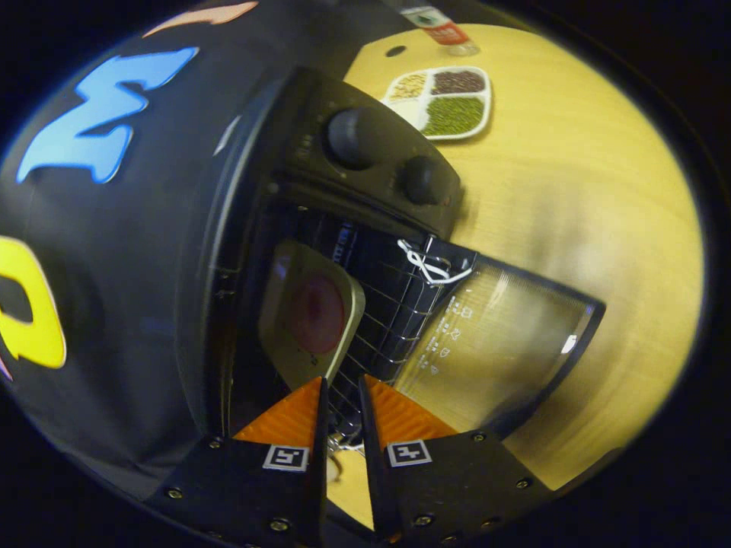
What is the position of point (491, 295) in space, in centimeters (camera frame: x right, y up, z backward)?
(11.5, -2.1, -20.1)

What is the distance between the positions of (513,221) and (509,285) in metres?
0.065

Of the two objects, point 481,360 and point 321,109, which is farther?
point 481,360

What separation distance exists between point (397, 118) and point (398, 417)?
0.189 meters

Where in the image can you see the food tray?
[310, 316]

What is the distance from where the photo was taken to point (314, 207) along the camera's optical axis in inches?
4.65

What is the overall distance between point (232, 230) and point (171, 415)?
506mm

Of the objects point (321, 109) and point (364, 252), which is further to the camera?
point (364, 252)

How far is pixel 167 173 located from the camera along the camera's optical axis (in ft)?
0.809

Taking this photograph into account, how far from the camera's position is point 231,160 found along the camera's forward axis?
0.282ft

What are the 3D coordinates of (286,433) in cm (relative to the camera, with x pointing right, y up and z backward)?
(-3.0, -7.4, -7.6)

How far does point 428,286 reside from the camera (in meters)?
0.178

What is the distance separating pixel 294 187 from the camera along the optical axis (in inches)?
4.07

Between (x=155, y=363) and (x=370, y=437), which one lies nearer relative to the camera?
(x=370, y=437)

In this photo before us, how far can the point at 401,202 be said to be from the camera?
0.155 metres

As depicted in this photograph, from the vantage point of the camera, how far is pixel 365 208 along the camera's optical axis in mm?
139

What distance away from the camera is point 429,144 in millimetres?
157

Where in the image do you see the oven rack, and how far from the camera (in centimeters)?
(395, 304), 20.1 centimeters

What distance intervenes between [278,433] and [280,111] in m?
0.156
